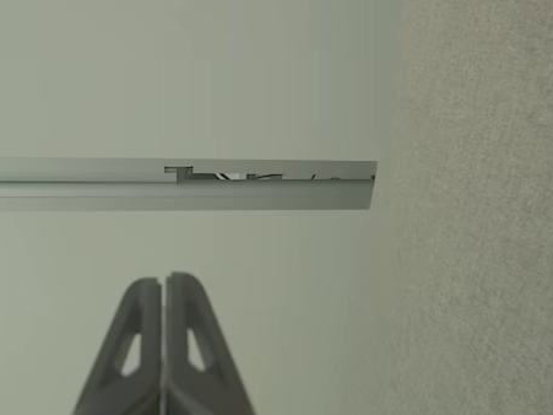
The depth of the surface at (274,108) is 29.2 in.
The extra depth of the surface at (167,42) over the surface at (483,103) is 15.9 in.
The camera sees the surface at (258,38) at a depth of 27.8 in.
In the real scene, the surface at (274,108) and the surface at (188,69) are separated by 4.5 in, point to point.
The surface at (225,221) has a depth from the camera of 31.0 in.
The surface at (6,274) lies at roughly 29.6 in from the camera.
The surface at (188,69) is at a depth of 27.7 in.
